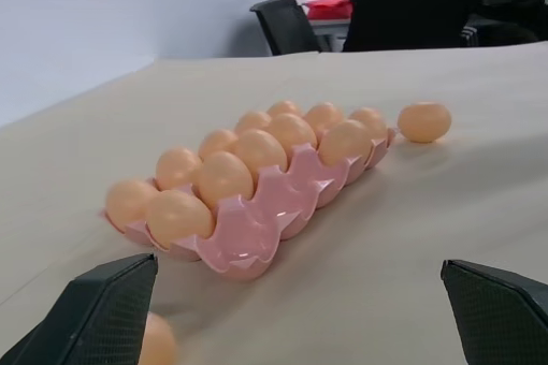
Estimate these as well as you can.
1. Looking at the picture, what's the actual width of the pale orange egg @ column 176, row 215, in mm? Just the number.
38
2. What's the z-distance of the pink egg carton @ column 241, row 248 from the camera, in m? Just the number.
0.251
